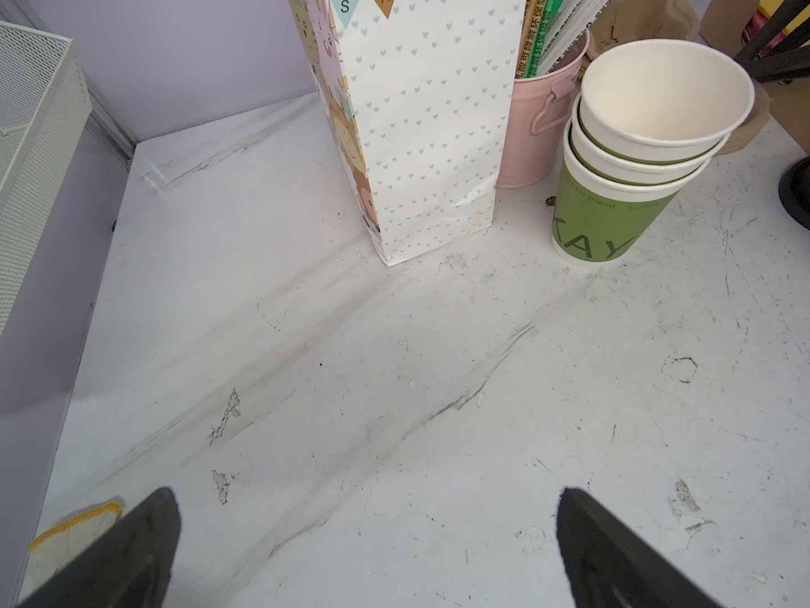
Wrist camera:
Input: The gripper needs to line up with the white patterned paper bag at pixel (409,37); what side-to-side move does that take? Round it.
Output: right by 1 inch
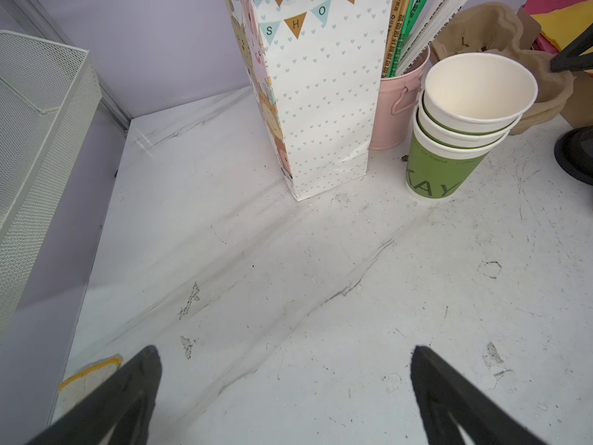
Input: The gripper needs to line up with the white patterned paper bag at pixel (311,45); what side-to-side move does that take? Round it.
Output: right by 1 inch
